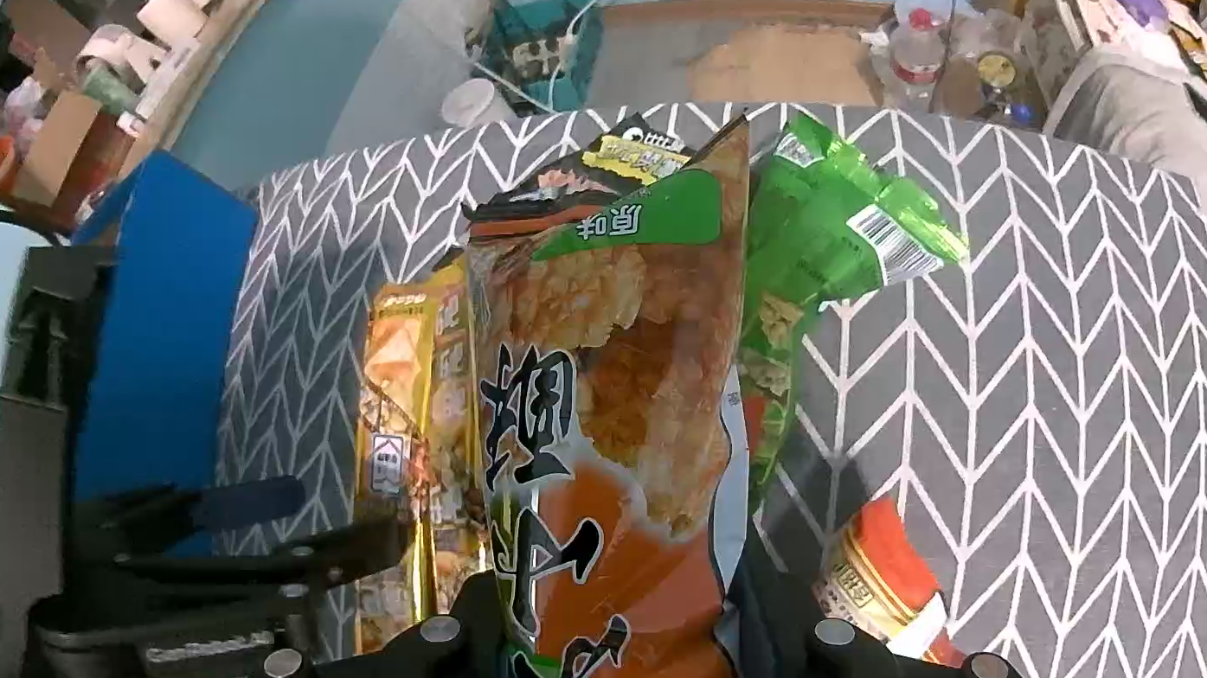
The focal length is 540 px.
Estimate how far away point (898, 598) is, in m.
0.130
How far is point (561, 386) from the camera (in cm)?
7.5
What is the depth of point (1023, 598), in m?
0.155
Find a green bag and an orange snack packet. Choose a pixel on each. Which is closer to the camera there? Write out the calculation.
Green bag: pixel (833, 230), depth ≈ 14.9 cm
Orange snack packet: pixel (607, 316), depth ≈ 7.4 cm
Compare the depths: 7.4 < 14.9
Answer: orange snack packet
